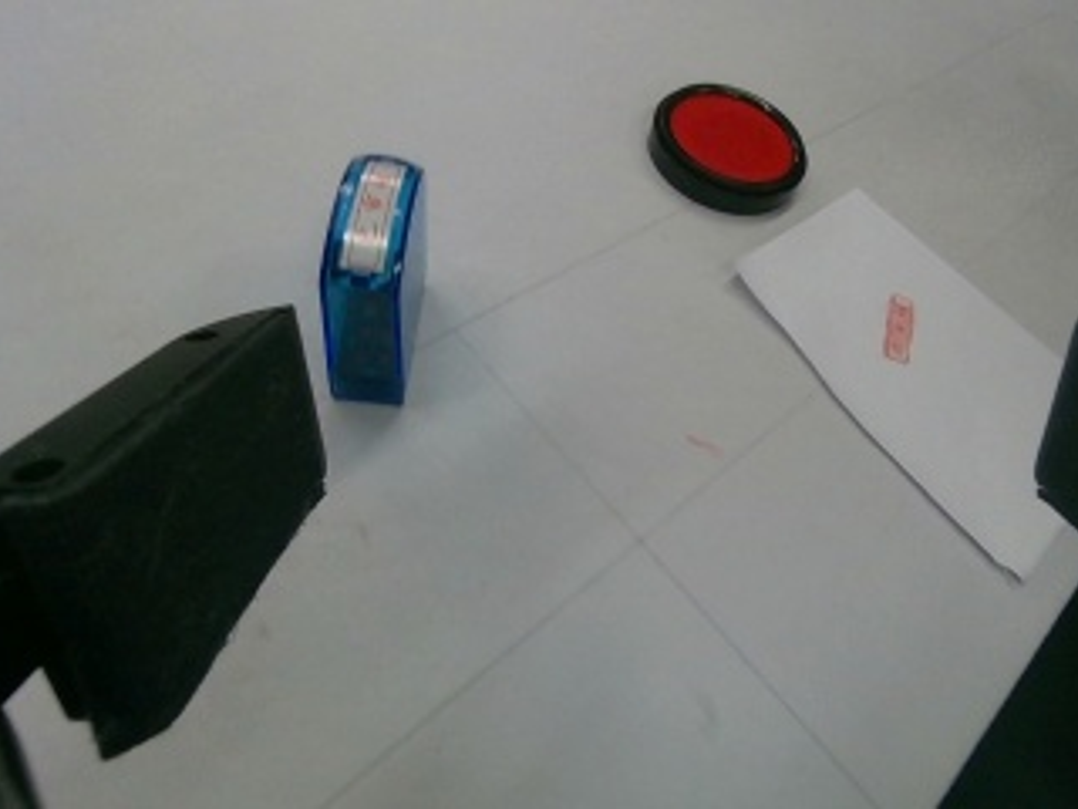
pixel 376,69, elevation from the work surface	0.00m.
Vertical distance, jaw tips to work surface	0.11m.
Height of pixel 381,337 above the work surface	0.03m.
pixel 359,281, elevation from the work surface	0.05m.
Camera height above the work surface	0.20m.
